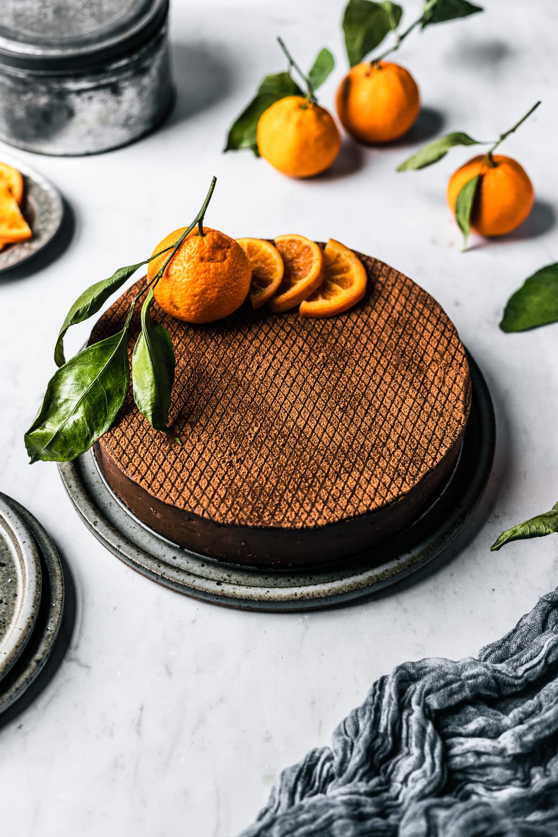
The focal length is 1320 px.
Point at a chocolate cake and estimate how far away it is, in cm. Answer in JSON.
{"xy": [295, 428], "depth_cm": 77.9}
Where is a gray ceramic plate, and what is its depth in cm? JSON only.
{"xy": [289, 583], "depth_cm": 77.2}
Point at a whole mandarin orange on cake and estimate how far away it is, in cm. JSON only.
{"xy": [201, 276], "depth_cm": 78.3}
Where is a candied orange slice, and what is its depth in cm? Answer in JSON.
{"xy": [297, 271], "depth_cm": 84.2}
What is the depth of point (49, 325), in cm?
92.2
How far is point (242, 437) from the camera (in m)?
0.772
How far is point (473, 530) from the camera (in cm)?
81.9
